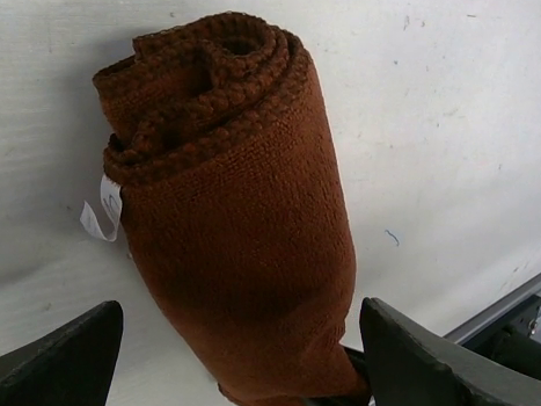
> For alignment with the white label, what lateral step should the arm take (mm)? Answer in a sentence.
My estimate is 37 millimeters to the left.
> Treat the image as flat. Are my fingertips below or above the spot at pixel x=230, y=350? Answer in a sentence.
The fingertips appear above the spot at pixel x=230, y=350 in the image.
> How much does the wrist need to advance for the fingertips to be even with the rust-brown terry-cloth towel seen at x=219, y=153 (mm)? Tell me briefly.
The rust-brown terry-cloth towel: 15 millimeters.
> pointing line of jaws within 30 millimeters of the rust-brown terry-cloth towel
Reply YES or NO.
NO
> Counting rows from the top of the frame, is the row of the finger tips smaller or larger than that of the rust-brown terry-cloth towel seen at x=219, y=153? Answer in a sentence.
The row number is larger for the finger tips.
